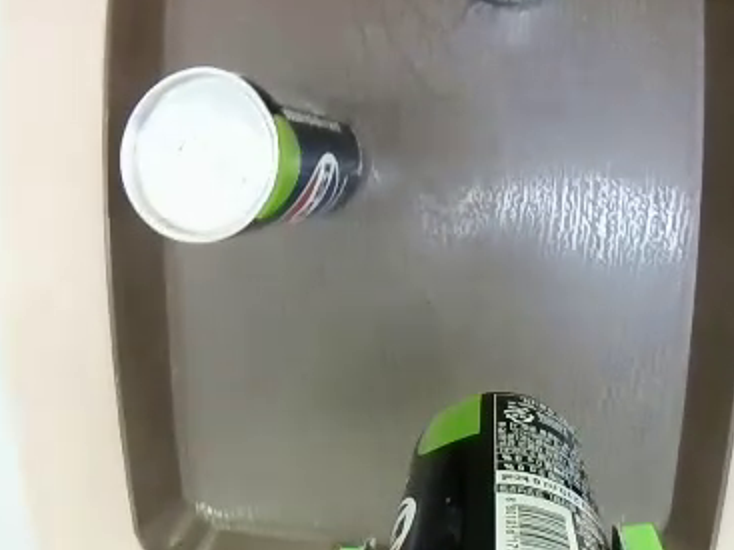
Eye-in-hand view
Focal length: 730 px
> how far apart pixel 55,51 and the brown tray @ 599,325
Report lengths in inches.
12.0 in
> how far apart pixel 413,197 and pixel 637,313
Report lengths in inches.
4.5 in
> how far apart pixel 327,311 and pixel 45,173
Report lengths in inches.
6.7 in
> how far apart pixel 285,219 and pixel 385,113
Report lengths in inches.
3.7 in
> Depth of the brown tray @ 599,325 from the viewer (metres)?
That's 0.315 m.
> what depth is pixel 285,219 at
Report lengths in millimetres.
Maybe 250 mm.
